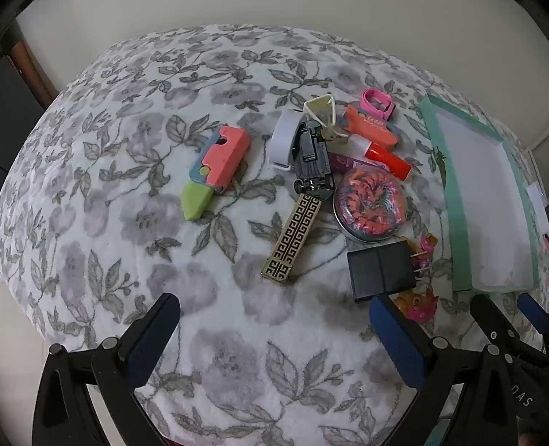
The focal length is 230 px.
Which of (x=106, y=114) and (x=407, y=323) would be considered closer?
(x=407, y=323)

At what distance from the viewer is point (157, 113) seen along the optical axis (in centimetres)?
25.4

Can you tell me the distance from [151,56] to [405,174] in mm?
518

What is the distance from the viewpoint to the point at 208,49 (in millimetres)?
320

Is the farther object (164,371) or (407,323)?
(164,371)

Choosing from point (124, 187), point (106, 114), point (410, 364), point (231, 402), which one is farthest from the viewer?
point (106, 114)

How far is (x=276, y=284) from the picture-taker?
0.185m

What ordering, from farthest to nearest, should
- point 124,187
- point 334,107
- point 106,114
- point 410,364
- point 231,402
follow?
point 106,114 → point 124,187 → point 334,107 → point 231,402 → point 410,364

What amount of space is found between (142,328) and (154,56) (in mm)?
510

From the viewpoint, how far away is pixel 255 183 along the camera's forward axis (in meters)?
0.218

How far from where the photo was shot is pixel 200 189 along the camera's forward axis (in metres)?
0.200

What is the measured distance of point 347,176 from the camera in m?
0.193

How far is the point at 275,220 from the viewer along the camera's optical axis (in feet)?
0.673

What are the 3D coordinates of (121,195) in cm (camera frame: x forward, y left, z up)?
(21.1, 17.3, 3.3)

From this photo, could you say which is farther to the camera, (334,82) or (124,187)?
(334,82)

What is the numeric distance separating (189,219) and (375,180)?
174 millimetres

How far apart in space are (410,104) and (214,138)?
0.306 m

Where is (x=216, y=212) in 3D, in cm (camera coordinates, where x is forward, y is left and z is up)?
(20.6, 5.4, 1.0)

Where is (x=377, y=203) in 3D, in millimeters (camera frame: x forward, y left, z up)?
(186, -92, 18)

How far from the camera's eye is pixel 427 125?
10.08 inches

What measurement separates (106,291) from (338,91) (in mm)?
382

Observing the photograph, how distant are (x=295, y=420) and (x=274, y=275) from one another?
139 millimetres

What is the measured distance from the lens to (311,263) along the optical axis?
0.192 meters
